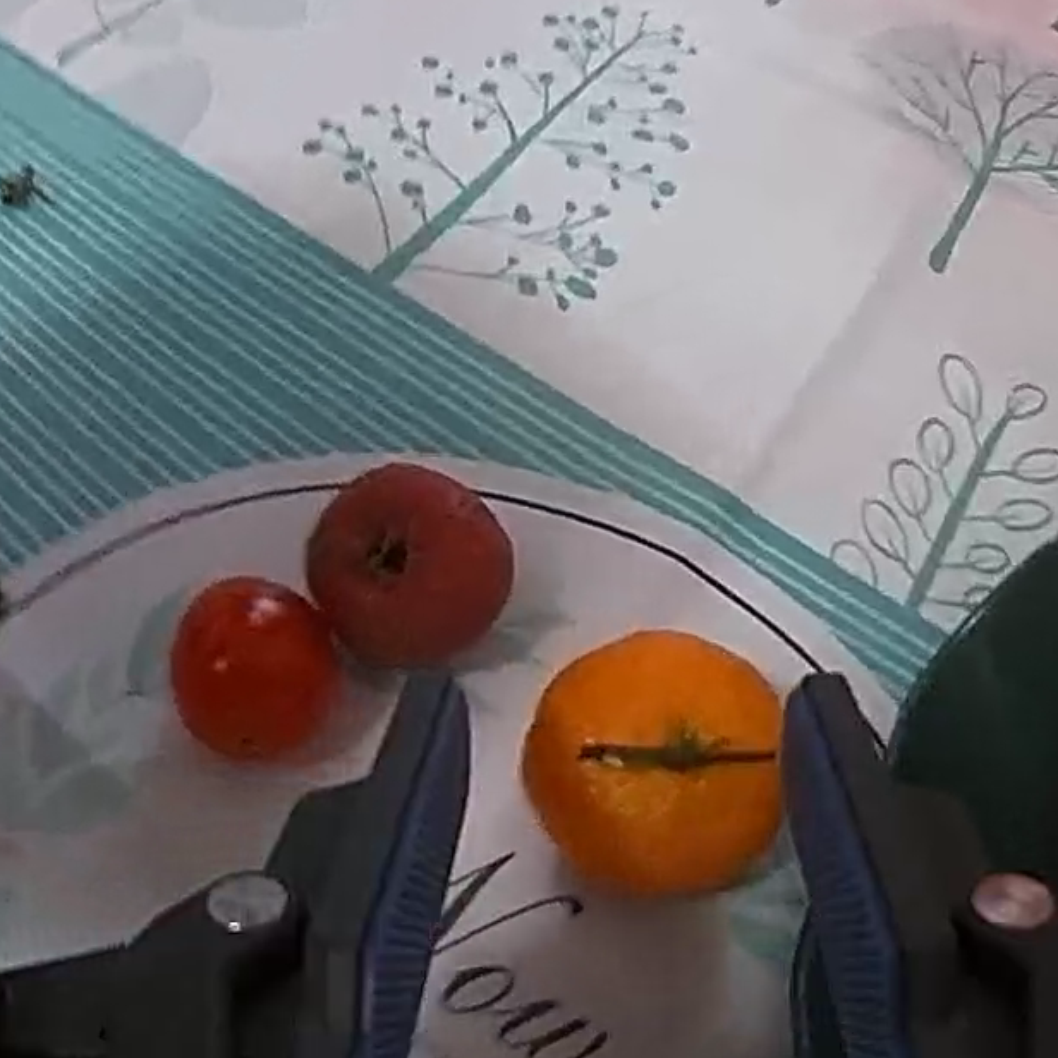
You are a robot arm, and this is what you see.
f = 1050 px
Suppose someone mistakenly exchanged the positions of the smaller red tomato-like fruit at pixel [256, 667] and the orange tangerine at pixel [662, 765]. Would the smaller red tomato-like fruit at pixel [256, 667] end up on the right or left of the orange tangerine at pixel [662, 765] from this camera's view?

Right.

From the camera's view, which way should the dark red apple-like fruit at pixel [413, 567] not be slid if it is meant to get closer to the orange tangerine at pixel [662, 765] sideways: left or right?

Left.

